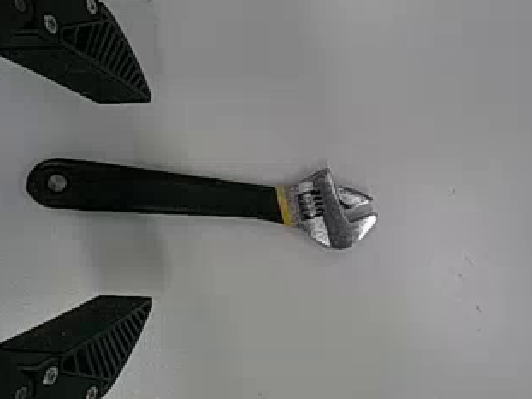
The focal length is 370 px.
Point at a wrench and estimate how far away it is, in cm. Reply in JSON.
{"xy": [325, 209], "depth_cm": 22.1}
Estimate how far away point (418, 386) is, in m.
0.254
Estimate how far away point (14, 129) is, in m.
0.182
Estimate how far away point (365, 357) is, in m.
0.242
